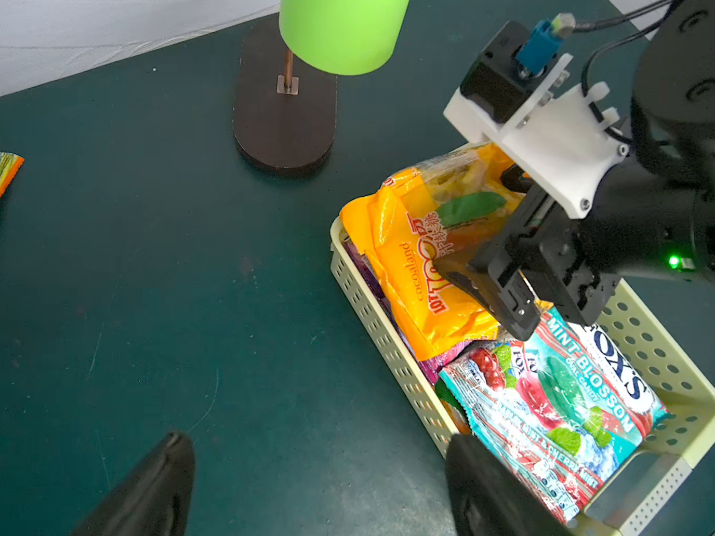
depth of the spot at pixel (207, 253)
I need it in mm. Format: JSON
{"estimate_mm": 341}

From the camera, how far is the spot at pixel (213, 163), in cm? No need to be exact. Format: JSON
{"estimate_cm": 37}

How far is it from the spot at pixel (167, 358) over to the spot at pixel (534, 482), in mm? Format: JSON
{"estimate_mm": 315}

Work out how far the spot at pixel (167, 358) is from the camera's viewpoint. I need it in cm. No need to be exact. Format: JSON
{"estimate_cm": 31}

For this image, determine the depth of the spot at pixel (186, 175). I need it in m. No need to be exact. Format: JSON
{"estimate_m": 0.36}

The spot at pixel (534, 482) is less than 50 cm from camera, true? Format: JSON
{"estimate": true}

